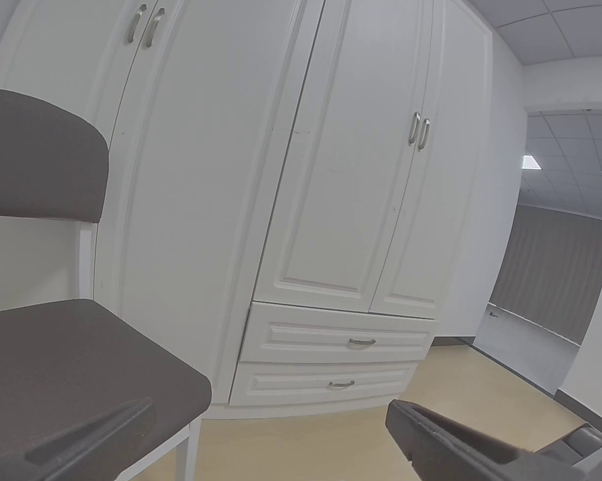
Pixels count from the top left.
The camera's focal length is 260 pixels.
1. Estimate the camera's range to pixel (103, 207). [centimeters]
47.1 centimeters.
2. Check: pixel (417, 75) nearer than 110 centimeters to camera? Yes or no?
Yes.
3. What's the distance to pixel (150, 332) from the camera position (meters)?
0.553 meters.
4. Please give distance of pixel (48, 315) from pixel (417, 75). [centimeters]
112.9 centimeters.
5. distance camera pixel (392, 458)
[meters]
0.677 meters.
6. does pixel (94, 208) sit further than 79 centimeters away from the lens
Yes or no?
No.
